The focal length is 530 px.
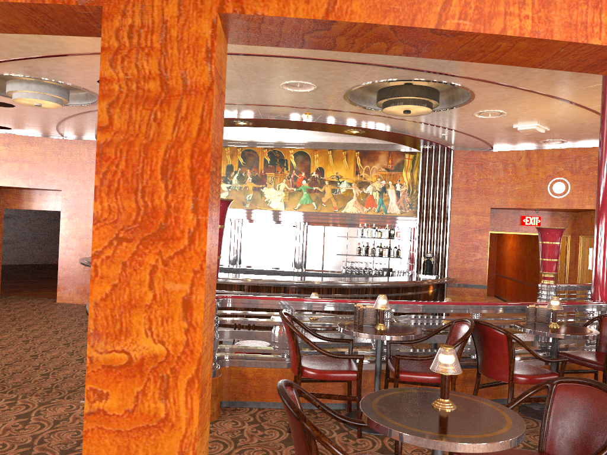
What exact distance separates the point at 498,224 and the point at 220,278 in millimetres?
5958

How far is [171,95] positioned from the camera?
5.11ft

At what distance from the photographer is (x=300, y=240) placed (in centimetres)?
1107

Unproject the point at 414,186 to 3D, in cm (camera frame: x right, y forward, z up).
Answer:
(228, 1077, 98)

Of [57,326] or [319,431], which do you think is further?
[57,326]

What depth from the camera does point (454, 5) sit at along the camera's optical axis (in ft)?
5.27

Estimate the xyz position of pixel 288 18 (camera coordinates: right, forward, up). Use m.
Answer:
(-0.05, 1.58, 0.65)

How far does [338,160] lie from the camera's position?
1097cm

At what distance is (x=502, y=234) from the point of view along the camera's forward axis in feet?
53.5

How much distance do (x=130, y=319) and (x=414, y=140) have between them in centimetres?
848

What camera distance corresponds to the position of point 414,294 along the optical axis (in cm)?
938

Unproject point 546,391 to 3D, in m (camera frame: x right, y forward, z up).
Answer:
(2.19, 4.72, -1.41)

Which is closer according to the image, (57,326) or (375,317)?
(375,317)

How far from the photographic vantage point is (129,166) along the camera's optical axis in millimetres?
1558

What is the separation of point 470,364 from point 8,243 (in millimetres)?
20543

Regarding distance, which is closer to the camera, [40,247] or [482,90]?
[482,90]

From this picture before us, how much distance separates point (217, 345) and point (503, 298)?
1367 cm

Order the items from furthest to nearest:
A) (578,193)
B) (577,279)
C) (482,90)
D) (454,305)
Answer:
1. (577,279)
2. (578,193)
3. (482,90)
4. (454,305)

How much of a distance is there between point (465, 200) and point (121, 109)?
957 cm

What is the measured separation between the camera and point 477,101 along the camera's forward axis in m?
6.80

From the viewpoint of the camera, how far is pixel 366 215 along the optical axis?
35.6 feet

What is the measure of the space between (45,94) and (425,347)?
686 cm

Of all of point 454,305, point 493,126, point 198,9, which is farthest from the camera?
point 493,126
